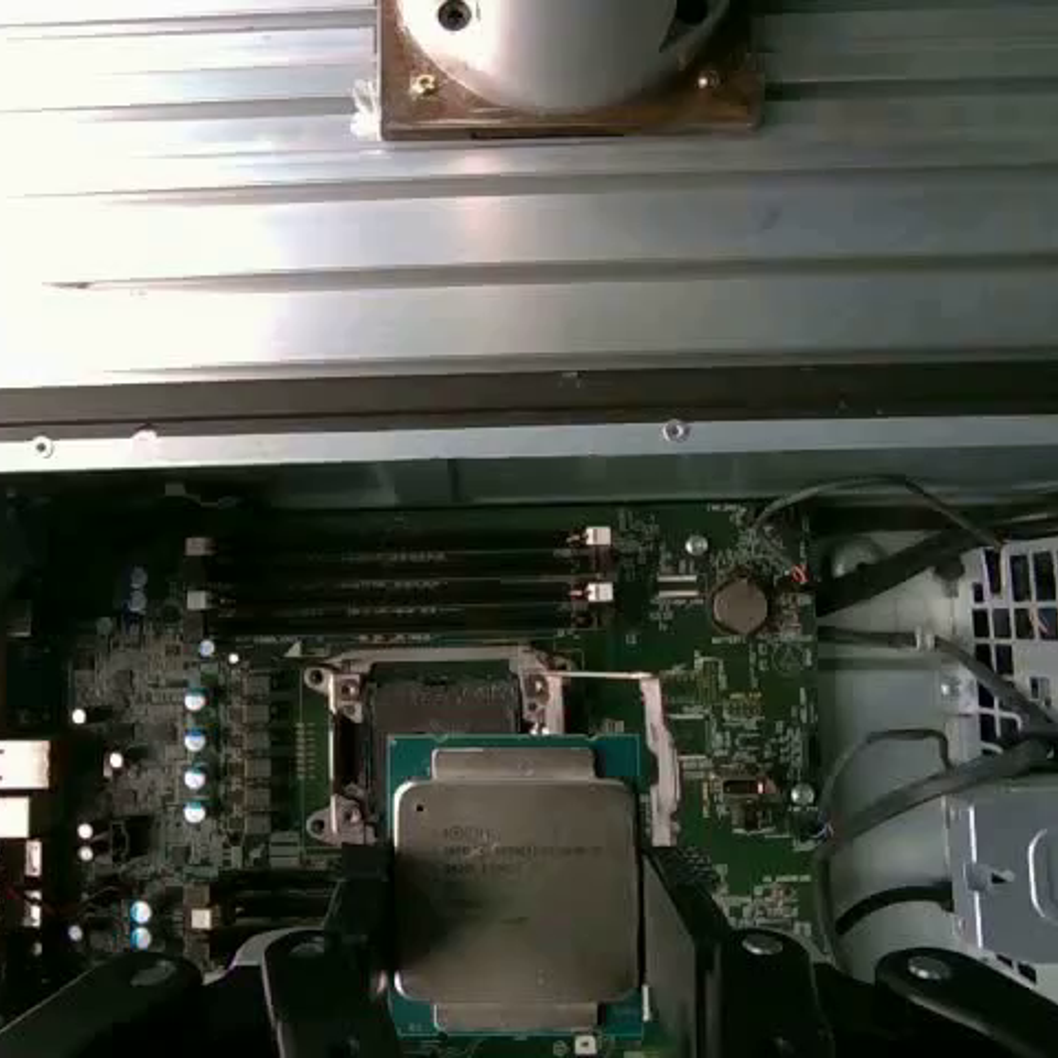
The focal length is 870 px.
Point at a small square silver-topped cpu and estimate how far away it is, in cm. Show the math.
Pixel: (516, 843)
Edge pixels: (512, 748), (520, 1017)
Size in the image = √((520 - 512)² + (1017 - 748)²) = 269 px
Physical size ≈ 4.5 cm
Distance from the camera = focal length · physical size / size in the image = 870 · 4.5 / 269 = 14.6 cm
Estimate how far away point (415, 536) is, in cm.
33.7
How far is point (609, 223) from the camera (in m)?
0.364
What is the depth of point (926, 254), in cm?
35.7
